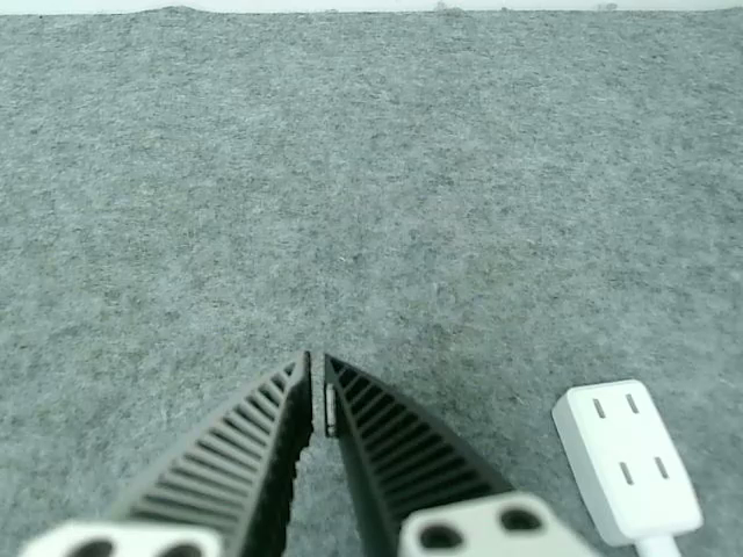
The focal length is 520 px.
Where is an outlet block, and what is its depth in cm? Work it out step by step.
Pixel: (627, 456)
Endpoints: (581, 492), (675, 449)
Span in the image = √((675 - 581)² + (492 - 449)²) = 103 px
Real span ≈ 3.3 cm
Depth = focal length × real span / span in the image = 520 × 3.3 / 103 = 16.7 cm
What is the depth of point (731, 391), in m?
0.203
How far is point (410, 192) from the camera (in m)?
0.243
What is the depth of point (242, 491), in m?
0.084
